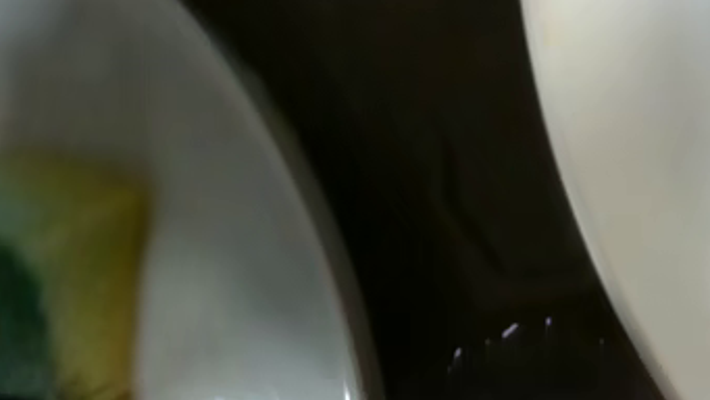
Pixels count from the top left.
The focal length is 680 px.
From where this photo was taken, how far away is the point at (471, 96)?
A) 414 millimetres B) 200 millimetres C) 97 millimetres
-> C)
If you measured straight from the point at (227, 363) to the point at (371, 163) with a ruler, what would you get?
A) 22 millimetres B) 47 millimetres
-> B)
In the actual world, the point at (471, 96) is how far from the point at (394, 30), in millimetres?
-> 16 millimetres
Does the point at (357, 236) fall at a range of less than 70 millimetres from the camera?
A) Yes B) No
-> B)
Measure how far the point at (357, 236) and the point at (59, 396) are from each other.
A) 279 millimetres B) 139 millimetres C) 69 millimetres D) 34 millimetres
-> C)
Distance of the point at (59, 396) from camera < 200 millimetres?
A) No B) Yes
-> B)
